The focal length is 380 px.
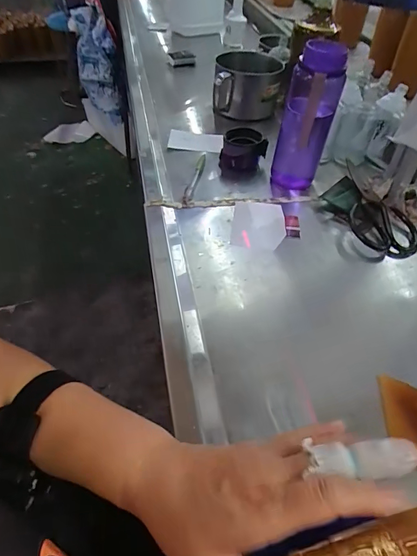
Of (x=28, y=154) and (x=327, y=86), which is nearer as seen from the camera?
(x=327, y=86)

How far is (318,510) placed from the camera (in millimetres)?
207

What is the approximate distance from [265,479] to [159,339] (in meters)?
0.84

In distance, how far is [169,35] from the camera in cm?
102.7

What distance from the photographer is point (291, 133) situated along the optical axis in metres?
0.55

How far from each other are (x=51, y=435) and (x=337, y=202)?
1.581 feet

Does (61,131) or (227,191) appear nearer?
(227,191)

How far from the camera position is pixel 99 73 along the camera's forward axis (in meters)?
1.00

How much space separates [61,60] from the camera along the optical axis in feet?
6.61

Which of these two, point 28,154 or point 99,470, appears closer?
point 99,470

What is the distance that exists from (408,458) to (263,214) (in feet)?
1.25

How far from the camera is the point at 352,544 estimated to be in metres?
0.20

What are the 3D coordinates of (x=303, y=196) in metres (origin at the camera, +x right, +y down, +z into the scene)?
(0.145, -0.124, 0.586)

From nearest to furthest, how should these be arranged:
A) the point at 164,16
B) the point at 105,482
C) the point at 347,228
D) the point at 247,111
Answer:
the point at 105,482, the point at 347,228, the point at 247,111, the point at 164,16

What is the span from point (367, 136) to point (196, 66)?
0.42 meters

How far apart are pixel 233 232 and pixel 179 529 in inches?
14.71

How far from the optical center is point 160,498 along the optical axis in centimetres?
23.1

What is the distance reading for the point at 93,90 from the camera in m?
1.06

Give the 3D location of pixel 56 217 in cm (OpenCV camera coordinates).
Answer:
(-66.8, -26.4, 168.5)

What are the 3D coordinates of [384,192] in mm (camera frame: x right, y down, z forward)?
(269, -131, 585)

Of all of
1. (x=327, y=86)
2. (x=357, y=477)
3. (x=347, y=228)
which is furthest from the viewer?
(x=347, y=228)

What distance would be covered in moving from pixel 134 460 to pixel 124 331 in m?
0.85

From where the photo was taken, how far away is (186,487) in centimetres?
22.9
